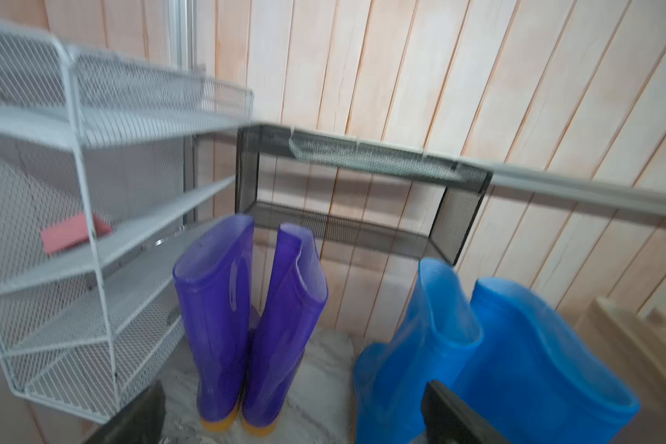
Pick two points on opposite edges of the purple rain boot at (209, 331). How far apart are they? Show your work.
Physical size: about 27.6 cm
Edge pixels: (205, 428), (214, 226)
Size in pixels = sqrt((214 - 205)^2 + (428 - 226)^2) = 202 px
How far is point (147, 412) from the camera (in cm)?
8.2
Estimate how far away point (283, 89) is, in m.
0.456
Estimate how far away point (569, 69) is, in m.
0.395
